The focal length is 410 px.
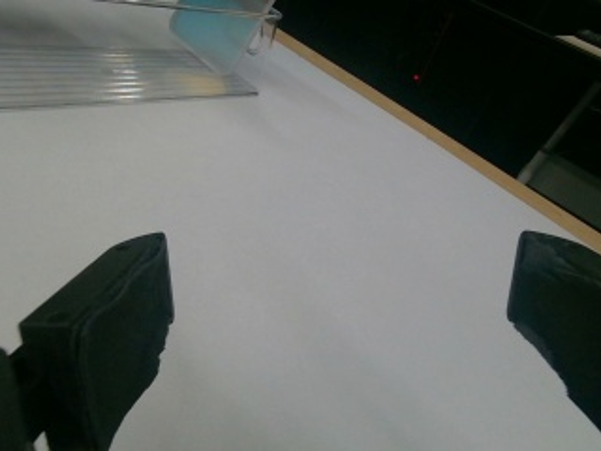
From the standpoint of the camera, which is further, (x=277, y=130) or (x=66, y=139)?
(x=277, y=130)

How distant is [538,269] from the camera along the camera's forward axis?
0.085 meters

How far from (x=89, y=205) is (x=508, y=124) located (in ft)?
5.678

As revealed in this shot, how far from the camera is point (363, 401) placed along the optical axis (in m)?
0.180

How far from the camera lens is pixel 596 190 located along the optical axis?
145.9cm

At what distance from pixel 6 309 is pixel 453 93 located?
6.114ft

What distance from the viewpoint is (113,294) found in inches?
2.67

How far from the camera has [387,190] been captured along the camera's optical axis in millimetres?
327

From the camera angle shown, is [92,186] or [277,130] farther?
[277,130]

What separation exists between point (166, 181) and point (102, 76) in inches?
5.37

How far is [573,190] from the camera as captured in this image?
150.5 cm

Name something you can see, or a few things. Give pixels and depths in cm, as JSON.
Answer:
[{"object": "tray", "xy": [49, 70], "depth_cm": 30.5}, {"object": "case", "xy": [218, 31], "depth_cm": 36.5}]

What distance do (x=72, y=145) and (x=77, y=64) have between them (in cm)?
11.5

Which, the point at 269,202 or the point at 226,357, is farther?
the point at 269,202

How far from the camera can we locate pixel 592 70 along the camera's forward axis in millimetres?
889

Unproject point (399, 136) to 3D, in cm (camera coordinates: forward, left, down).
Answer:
(41.8, -10.1, -9.2)

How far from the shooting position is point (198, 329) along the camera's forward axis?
18.2cm

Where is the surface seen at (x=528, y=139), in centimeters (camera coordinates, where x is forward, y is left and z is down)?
(154.5, -87.4, -32.7)
